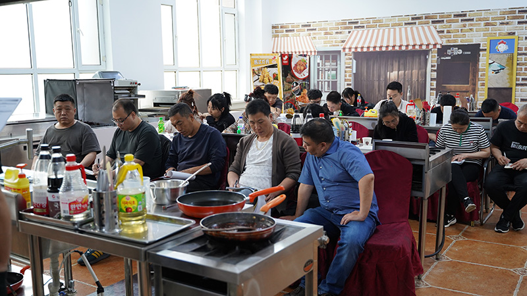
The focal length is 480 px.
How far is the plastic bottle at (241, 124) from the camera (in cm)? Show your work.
Opposite edges: (241, 116), (240, 133)
Actual size parallel to the image plane ≈ 20.8 cm
Size in pixels = √((241 − 240)² + (133 − 116)²) = 17 px
Depth = focal length × actual size / size in pixels = 480 × 20.8 / 17 = 587.3 cm
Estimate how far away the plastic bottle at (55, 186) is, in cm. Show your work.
Opposite edges: (58, 145), (51, 217)
Actual size parallel to the image plane ≈ 31.6 cm
Size in pixels = √((58 − 51)² + (217 − 145)²) = 72 px
Depth = focal length × actual size / size in pixels = 480 × 31.6 / 72 = 210.7 cm
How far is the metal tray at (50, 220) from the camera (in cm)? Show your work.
Opposite edges: (19, 212), (90, 222)
Actual size parallel to the image plane ≈ 31.3 cm
Size in pixels = √((90 − 19)² + (222 − 212)²) = 72 px
Depth = focal length × actual size / size in pixels = 480 × 31.3 / 72 = 208.7 cm
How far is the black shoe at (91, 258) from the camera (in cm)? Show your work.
Opposite edges: (79, 264), (105, 253)
Actual size parallel to the image plane ≈ 23.9 cm
Size in pixels = √((105 − 79)² + (264 − 253)²) = 28 px
Depth = focal length × actual size / size in pixels = 480 × 23.9 / 28 = 409.7 cm
